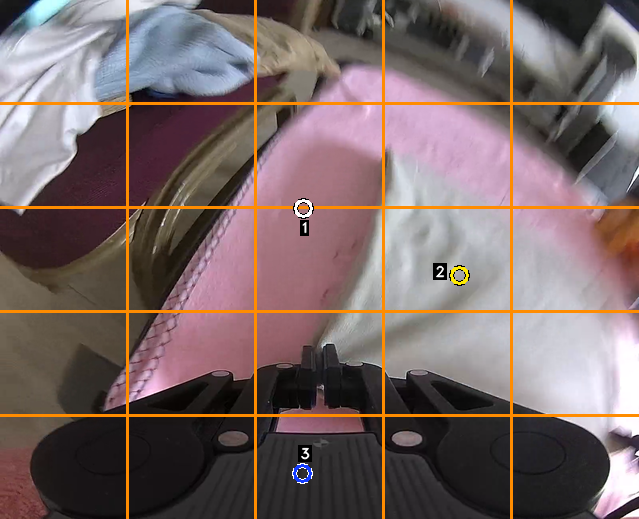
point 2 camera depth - 22.5 cm
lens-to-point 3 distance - 5.0 cm
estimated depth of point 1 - 23.3 cm
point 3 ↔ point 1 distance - 20.8 cm
